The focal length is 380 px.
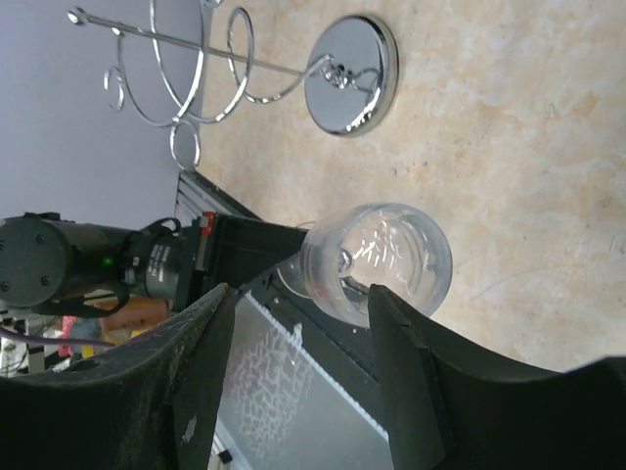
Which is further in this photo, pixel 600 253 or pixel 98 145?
pixel 98 145

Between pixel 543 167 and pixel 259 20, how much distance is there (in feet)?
1.651

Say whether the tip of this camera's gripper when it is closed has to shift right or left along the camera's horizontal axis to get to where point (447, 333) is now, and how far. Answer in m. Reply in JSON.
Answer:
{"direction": "right", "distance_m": 0.037}

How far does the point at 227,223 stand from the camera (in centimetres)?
32.3

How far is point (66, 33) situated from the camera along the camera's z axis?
65.7cm

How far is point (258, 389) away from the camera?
72.5 centimetres

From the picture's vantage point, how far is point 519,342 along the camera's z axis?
0.368 metres

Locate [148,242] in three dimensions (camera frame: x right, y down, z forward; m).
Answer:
(-0.138, 0.003, 0.320)

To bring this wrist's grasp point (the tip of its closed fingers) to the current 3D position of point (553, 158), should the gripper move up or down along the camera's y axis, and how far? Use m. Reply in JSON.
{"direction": "up", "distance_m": 0.090}

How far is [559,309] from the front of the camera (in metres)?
0.340

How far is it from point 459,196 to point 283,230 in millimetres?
195

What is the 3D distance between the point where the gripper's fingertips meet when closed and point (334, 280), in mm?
45

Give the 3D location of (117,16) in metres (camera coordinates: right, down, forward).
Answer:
(-0.356, -0.405, 0.692)

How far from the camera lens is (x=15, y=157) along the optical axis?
686mm

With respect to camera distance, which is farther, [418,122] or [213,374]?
[418,122]

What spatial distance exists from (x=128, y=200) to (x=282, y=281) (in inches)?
17.86

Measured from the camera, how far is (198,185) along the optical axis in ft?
2.757

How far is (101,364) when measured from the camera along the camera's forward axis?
0.073m

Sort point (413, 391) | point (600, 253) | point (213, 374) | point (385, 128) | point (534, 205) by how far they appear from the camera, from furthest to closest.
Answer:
point (385, 128), point (534, 205), point (600, 253), point (213, 374), point (413, 391)

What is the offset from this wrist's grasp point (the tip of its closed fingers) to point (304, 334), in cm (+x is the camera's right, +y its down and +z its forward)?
(-0.9, 13.1, 45.6)

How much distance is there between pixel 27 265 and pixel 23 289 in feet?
0.050

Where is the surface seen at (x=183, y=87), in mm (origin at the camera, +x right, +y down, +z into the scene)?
(-276, -321, 814)

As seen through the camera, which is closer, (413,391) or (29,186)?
(413,391)

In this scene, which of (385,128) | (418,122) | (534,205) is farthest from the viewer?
(385,128)

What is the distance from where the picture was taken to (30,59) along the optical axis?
2.104 ft

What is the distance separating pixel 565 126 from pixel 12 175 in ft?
2.798

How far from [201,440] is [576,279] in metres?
0.344
